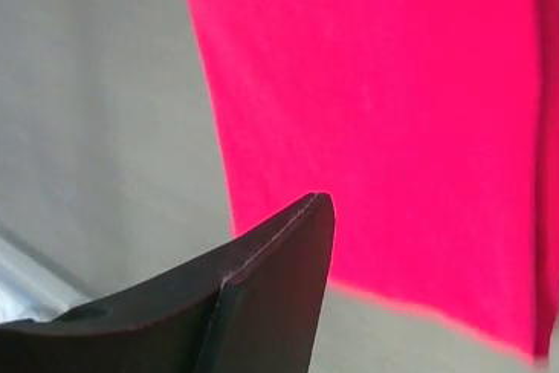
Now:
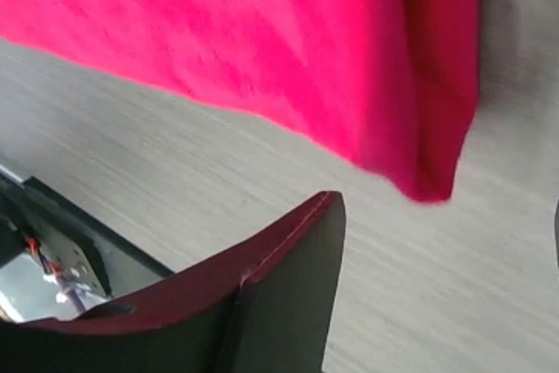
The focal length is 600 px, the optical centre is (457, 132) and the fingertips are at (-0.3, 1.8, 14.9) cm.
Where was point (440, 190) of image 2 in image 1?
[543, 355]
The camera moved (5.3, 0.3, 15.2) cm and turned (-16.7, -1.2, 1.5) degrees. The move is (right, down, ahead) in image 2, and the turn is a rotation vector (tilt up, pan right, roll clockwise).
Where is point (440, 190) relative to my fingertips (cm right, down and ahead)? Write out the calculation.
Same point in image 1: (543, 355)
Lens distortion: small
Corrected for the turn = (543, 355) rotated by (16.7, 1.2, -1.5) degrees = (554, 169)
Parallax in x = 554 - 440 = 114 px
Pixels from centre = 554 - 457 = 97 px
Depth = (focal length × move right - pixels from centre × move ahead) / parallax = (600 × 5.3 - 97 × 15.2) / 114 = (3180 - 1474.4) / 114 = 1705.6 / 114 = 15.0 cm
Right of the camera = (x - centre x) × depth / focal length = (440 - 457) × 15.0 / 600 = -0.4 cm
Down from the camera = (y - centre y) × depth / focal length = (190 - 132) × 15.0 / 600 = 1.4 cm
Offset = (right, down, depth) - fingertips = (-0.4, 1.4, 15.0) - (-0.3, 1.8, 14.9) = (-0.1, -0.4, 0.1) cm
Between the fingers? yes
